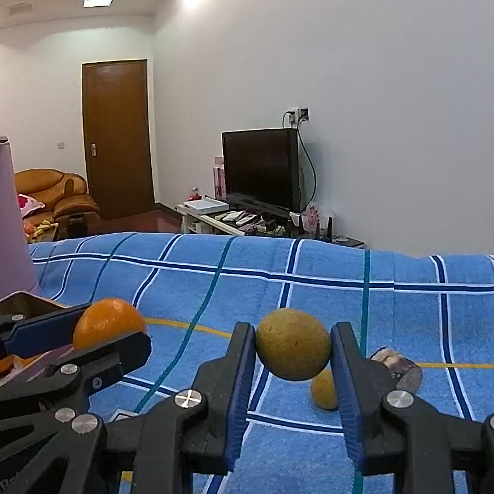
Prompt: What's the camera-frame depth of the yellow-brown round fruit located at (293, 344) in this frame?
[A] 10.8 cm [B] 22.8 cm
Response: [A]

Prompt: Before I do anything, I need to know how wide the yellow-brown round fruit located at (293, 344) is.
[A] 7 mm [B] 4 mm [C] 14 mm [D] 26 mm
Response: [D]

